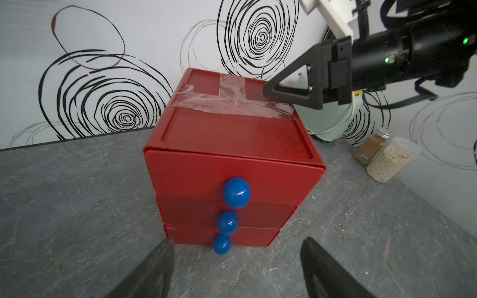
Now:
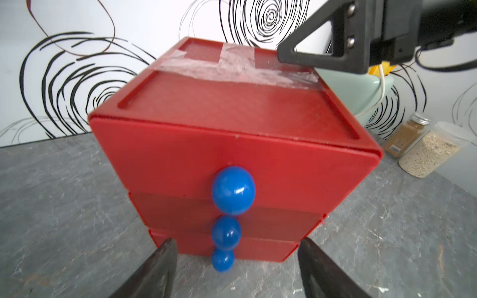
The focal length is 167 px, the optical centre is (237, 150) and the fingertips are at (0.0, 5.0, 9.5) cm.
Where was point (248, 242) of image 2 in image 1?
[241, 230]
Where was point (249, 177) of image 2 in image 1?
[246, 183]
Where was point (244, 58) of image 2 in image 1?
[237, 90]
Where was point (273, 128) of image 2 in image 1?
[260, 151]
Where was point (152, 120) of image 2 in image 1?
[186, 150]
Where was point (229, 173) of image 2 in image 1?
[234, 182]
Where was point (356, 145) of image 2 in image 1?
[310, 162]
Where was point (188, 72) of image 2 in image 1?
[199, 107]
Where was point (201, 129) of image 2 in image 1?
[217, 155]
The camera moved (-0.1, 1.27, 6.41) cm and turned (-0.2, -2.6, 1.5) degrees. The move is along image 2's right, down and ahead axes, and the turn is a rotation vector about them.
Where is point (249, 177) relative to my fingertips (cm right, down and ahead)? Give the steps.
In image 1: (246, 183)
Lens distortion: small
Corrected for the turn = (246, 183) rotated by (0.2, 2.6, -1.5) degrees = (254, 182)
Shift in x = 254 - 249 = 5 px, too small to triangulate
Depth by eye ~ 11.3 cm
Right of the camera = (x - centre x) * depth / focal length = (249 - 237) * 11.3 / 167 = 0.8 cm
Down from the camera = (y - centre y) * depth / focal length = (177 - 150) * 11.3 / 167 = 1.8 cm
Offset = (right, down, depth) - fingertips = (0.8, 1.8, 11.3) - (0.0, 5.0, 9.5) = (0.8, -3.2, 1.8) cm
Between the fingers? no
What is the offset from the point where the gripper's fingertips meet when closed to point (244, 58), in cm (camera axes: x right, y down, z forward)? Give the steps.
In image 1: (237, 90)
Lens distortion: small
Corrected for the turn = (237, 90) rotated by (0.2, 2.6, -1.5) degrees = (243, 89)
Shift in y = 89 - 58 = 31 px
Pixels from centre = 89 - 150 = -61 px
Depth = (focal length * move down - pixels from centre * move ahead) / shift = (167 * 1.27 - (-61) * 6.41) / 31 = (212.09 - (-391.01)) / 31 = 603.1 / 31 = 19.5 cm
Right of the camera ~ 0.8 cm
Down from the camera ~ -10.0 cm
Offset = (right, down, depth) - fingertips = (0.8, -10.0, 19.5) - (0.0, 5.0, 9.5) = (0.8, -15.0, 10.0) cm
Between the fingers? no
